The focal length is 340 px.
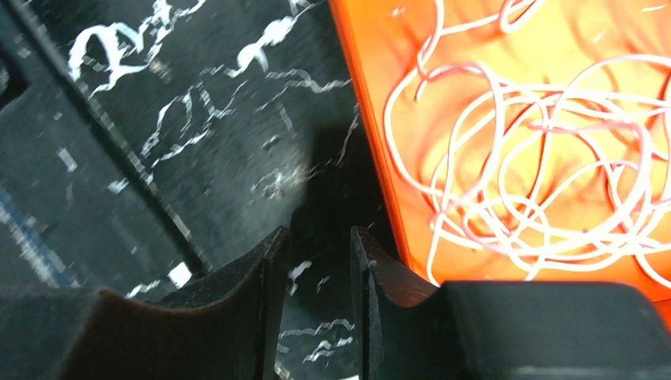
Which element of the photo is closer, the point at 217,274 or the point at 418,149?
the point at 217,274

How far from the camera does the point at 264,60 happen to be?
5.87 inches

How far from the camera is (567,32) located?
0.444 feet

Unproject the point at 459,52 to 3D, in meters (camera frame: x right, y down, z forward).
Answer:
(0.051, -0.058, 0.140)

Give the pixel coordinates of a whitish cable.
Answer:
(522, 158)

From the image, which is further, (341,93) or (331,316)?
(331,316)

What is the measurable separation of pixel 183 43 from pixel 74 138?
2.92 inches

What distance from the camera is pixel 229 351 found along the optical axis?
0.069 m

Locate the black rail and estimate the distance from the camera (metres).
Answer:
(103, 119), 0.161 metres

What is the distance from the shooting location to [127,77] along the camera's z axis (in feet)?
0.511

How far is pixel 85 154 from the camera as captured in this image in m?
0.167

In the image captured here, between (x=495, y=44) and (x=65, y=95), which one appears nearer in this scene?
(x=495, y=44)

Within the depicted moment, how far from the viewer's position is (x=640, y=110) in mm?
137

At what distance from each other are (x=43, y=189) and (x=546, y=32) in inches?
9.60

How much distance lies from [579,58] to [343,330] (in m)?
0.158

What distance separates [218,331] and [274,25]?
128 millimetres

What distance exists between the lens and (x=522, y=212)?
0.488 feet

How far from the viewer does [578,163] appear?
0.143 meters

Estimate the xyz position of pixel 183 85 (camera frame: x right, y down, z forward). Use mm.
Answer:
(-69, -49, 154)

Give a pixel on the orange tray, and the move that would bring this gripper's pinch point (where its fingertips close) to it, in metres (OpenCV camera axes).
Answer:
(372, 142), offset (0.024, -0.040, 0.001)
